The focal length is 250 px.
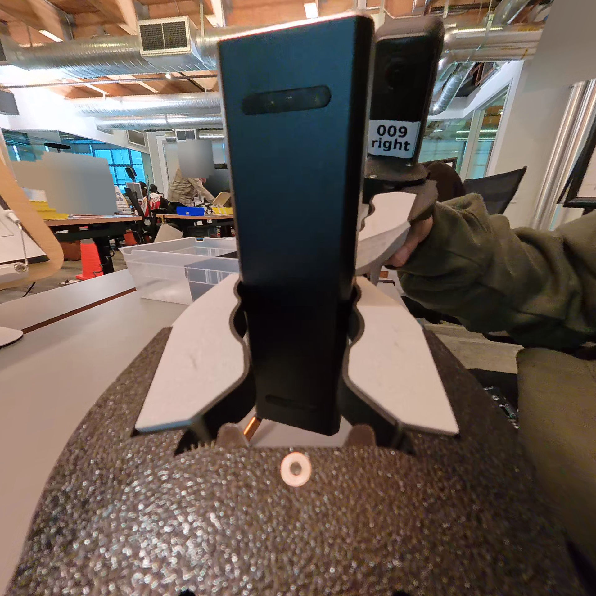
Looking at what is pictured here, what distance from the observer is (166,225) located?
3265mm

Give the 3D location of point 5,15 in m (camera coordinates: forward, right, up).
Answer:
(3.706, -4.336, 4.189)

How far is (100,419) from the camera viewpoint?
0.062 m

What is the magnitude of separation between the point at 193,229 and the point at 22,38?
160.39 inches

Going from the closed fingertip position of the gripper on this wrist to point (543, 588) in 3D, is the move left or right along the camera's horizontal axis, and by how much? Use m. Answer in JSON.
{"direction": "right", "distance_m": 0.038}

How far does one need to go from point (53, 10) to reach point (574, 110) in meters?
6.769

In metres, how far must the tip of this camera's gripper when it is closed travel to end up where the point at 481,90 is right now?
5.514

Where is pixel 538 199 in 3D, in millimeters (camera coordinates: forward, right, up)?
(3108, 2984, 1225)

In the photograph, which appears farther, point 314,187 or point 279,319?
point 279,319

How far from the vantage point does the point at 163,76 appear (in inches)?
171.35

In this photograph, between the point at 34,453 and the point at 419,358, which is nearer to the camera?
the point at 419,358

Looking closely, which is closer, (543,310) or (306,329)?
(306,329)

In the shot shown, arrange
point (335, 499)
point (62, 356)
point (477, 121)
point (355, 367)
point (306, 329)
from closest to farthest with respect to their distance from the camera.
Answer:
1. point (335, 499)
2. point (355, 367)
3. point (306, 329)
4. point (62, 356)
5. point (477, 121)

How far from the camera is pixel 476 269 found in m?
0.257

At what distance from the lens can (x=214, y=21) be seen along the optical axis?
323.1 cm

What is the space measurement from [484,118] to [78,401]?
5.944 metres

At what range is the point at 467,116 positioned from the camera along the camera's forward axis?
433.9cm

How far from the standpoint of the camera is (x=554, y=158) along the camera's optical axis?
286.4cm

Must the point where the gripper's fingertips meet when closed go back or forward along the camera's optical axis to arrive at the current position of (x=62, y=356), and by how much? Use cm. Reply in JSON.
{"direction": "forward", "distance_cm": 17.4}

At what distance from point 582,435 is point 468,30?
383.6 centimetres

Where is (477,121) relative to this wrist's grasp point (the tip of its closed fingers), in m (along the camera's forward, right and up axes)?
(3.978, 2.965, 2.898)

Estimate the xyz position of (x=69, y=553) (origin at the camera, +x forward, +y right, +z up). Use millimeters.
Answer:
(42, -38, -43)

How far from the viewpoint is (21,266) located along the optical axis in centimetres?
31.5

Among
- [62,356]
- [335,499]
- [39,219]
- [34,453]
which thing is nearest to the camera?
[335,499]

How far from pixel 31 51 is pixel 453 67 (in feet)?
18.428

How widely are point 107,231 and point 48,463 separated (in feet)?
7.163

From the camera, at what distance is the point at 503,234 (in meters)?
0.265
